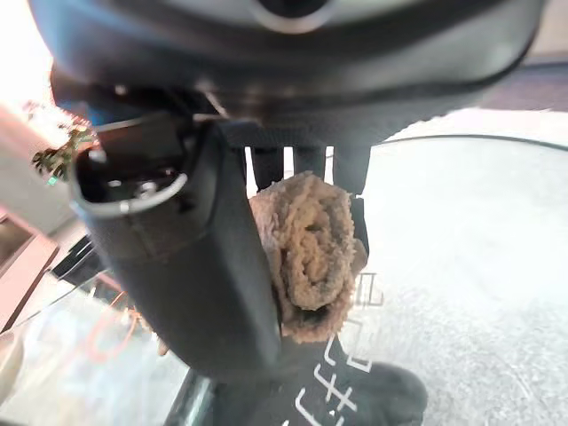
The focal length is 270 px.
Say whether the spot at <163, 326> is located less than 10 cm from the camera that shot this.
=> yes
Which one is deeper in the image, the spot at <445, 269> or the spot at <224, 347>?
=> the spot at <445, 269>
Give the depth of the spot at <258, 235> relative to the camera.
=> 8.8 cm
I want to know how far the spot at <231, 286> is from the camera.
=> 7.2 cm
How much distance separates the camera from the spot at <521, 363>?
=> 36.9 cm
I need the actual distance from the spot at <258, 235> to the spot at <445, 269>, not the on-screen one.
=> 55.4 cm
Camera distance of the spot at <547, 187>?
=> 55.8 cm
